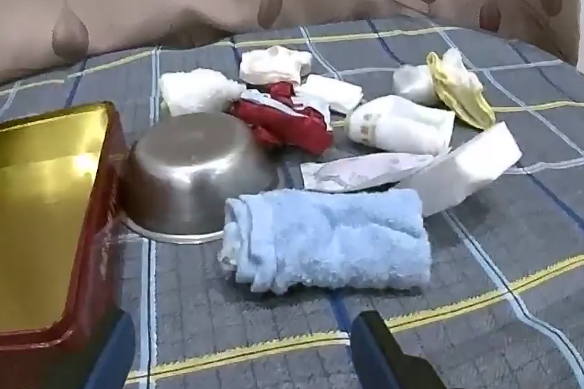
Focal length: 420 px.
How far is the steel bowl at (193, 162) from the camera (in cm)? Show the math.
Physical size ~ 10.9 cm
Opposite edges: (134, 230), (247, 126)
Size in the image = sqrt((247 - 134)**2 + (230 - 126)**2) = 154 px
Distance from the camera = focal length * physical size / size in the image = 420 * 10.9 / 154 = 29.7 cm
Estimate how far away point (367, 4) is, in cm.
56.5
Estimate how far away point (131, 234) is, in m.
0.284
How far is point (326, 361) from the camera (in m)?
0.194
